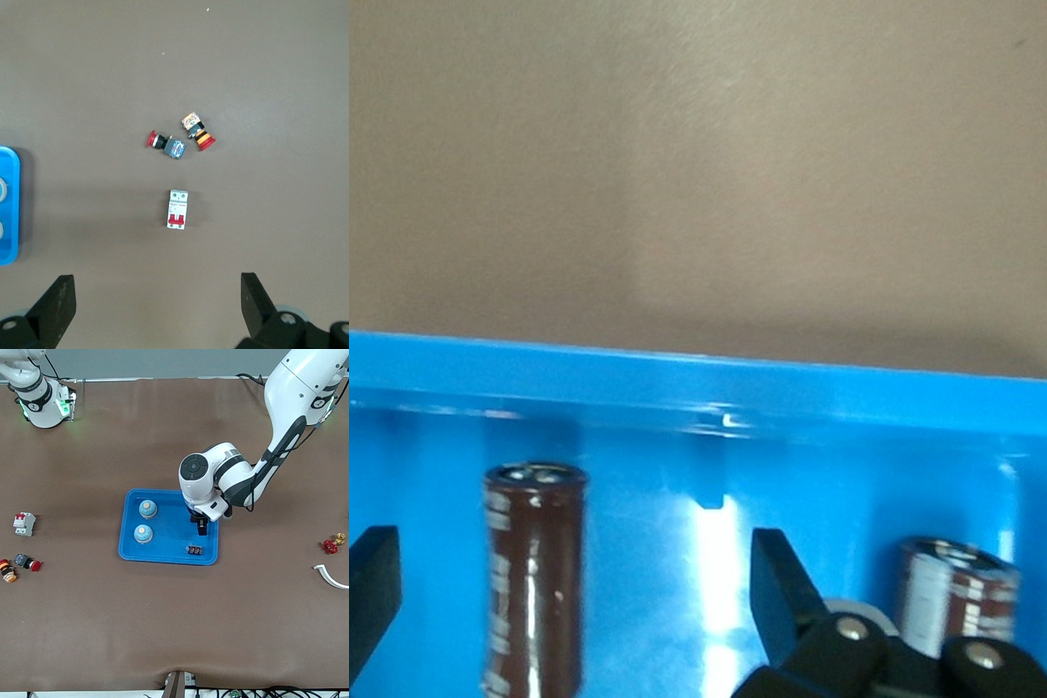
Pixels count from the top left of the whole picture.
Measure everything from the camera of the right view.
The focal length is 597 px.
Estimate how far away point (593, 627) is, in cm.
18.3
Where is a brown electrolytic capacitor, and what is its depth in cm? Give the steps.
Position in the image: (535, 577)
Endpoints: (490, 579), (580, 580)
Span in the image = √((580 − 490)² + (580 − 579)²) = 90 px
True span ≈ 2.3 cm
Distance = focal length × true span / span in the image = 597 × 2.3 / 90 = 15.3 cm
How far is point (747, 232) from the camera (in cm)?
18.2
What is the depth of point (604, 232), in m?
0.183
